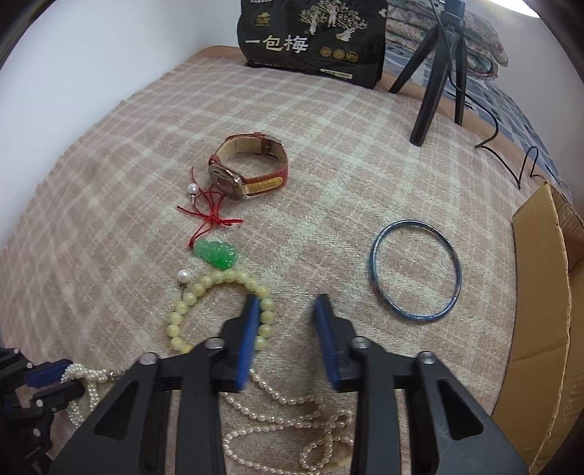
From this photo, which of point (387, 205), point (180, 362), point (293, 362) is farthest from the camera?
point (387, 205)

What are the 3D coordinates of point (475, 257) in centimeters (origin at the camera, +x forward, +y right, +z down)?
(12.8, 14.4, 1.1)

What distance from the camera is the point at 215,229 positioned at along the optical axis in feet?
0.47

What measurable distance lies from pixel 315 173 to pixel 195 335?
139 millimetres

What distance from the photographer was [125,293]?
12.3 cm

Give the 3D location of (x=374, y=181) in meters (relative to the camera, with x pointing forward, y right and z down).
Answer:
(0.161, 0.068, -0.047)

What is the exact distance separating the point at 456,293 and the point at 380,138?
0.15 meters

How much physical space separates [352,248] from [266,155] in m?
0.10

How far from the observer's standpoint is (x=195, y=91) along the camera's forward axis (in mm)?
253

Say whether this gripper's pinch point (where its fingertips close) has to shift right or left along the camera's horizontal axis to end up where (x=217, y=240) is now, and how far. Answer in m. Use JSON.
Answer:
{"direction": "left", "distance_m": 0.046}

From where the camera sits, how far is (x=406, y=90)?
0.841 feet

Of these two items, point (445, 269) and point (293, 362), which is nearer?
point (293, 362)

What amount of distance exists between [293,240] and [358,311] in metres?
0.06

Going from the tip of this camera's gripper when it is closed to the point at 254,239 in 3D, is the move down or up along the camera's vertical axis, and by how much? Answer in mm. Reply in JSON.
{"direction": "up", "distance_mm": 38}

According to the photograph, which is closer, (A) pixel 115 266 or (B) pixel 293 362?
(B) pixel 293 362

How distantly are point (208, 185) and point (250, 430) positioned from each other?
0.17 m

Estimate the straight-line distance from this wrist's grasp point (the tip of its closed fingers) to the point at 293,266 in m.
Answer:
0.02

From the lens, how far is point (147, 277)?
128 millimetres

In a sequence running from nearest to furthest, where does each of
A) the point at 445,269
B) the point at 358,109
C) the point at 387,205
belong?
the point at 445,269, the point at 387,205, the point at 358,109

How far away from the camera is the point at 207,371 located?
2.43 inches

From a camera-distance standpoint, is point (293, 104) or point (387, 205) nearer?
point (387, 205)

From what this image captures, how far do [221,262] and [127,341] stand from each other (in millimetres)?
85

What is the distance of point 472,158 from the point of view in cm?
18.4

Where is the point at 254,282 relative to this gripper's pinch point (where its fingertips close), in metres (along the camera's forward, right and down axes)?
(-0.004, -0.020, -0.014)

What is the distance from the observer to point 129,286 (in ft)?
0.41

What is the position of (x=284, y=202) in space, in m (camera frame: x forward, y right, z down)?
(0.153, -0.002, -0.027)

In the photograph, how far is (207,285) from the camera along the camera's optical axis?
0.13 m
